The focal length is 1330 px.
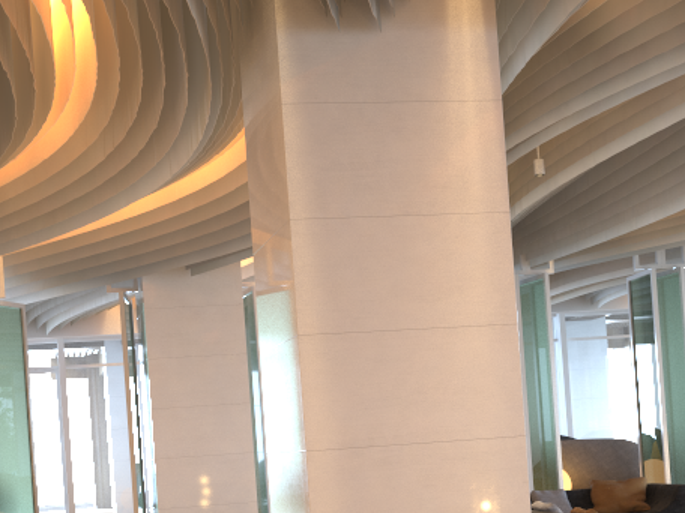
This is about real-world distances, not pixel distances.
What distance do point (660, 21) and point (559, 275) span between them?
1319cm

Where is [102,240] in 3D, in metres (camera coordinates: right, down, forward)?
(-2.84, -0.18, 15.92)

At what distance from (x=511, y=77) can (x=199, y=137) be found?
2.32 metres

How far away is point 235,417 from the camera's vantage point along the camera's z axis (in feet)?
54.5

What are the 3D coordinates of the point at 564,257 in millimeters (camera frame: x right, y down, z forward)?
(3025, 24, 18425)

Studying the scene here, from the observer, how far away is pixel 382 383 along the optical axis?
722 cm

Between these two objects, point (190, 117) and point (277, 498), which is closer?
point (277, 498)

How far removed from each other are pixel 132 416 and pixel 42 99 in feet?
23.6

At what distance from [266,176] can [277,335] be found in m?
0.93

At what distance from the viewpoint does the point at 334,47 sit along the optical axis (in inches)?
293

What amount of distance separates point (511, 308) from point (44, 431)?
17.4 meters

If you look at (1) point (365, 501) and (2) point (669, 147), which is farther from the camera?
(2) point (669, 147)

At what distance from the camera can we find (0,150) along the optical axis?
10.8 meters

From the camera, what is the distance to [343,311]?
7.23 meters

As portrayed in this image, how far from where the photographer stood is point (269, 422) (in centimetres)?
812

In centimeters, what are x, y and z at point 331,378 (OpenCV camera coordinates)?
(-6, 66, 716)

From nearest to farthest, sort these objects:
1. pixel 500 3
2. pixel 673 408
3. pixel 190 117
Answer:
1. pixel 500 3
2. pixel 190 117
3. pixel 673 408

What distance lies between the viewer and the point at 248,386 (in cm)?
1671

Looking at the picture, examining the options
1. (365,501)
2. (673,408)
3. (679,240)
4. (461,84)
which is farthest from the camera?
(673,408)

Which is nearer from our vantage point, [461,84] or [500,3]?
[461,84]

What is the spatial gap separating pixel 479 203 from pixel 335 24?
125 centimetres

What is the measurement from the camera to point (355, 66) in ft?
24.5

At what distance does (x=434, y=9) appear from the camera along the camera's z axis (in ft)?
25.0
